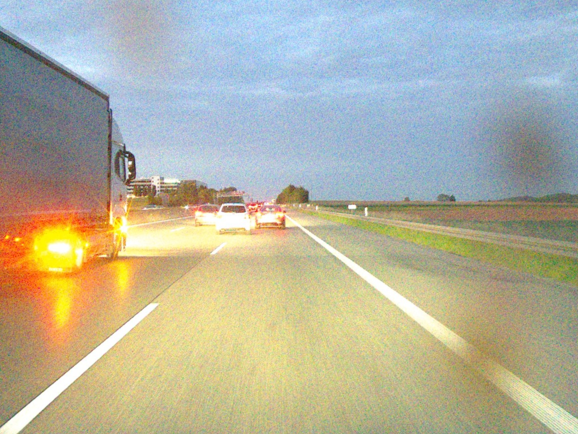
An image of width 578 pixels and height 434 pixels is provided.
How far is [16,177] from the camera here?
11730mm

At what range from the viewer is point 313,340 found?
8.19m

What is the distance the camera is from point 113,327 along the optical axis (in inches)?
357

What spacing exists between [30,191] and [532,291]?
8.97m

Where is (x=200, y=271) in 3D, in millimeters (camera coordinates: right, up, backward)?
(-1963, -1155, -16236)

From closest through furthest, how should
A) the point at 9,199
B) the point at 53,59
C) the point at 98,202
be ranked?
the point at 9,199, the point at 53,59, the point at 98,202

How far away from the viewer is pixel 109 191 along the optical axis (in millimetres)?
18218

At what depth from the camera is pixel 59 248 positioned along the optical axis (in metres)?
14.6

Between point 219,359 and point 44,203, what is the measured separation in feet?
24.0

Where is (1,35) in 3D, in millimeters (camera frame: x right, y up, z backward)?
(-4304, 2587, -10910)

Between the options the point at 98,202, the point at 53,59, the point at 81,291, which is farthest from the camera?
the point at 98,202

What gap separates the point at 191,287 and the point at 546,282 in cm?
709

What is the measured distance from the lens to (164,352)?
7.51 metres

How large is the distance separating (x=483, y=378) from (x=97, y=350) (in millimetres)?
3817

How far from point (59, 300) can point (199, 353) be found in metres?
4.78

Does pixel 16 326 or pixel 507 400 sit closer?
pixel 507 400

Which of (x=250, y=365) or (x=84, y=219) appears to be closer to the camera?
(x=250, y=365)

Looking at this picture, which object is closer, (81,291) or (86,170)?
(81,291)

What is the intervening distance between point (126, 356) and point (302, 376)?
185 centimetres

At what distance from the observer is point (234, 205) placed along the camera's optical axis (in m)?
35.0

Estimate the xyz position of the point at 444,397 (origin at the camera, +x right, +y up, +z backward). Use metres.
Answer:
(1.25, -1.38, -5.90)

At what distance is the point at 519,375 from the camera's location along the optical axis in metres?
6.58

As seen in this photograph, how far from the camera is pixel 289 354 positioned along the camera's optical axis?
7.44 meters
